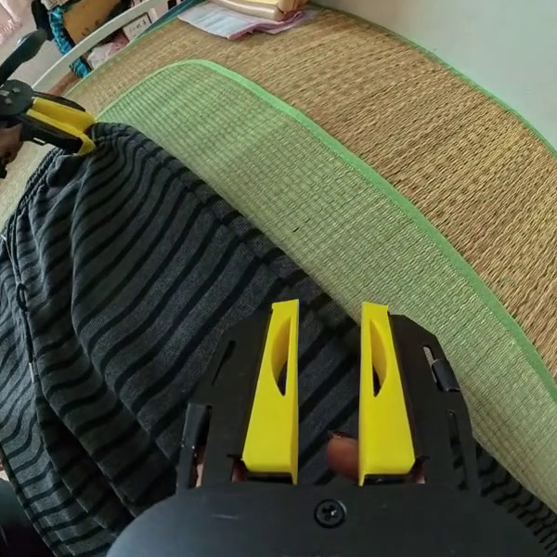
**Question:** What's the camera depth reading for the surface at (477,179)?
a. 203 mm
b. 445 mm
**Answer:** a.

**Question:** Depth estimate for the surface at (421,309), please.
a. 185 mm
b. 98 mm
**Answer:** a.

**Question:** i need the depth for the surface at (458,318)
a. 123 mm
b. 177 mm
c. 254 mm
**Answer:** b.

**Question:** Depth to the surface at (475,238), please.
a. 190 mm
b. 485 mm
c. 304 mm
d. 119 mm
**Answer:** a.

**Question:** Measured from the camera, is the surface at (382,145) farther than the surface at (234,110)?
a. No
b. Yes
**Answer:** a.

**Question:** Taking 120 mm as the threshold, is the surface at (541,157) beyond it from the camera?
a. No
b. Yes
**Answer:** b.

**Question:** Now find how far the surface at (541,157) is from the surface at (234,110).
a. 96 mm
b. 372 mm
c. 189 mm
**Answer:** b.

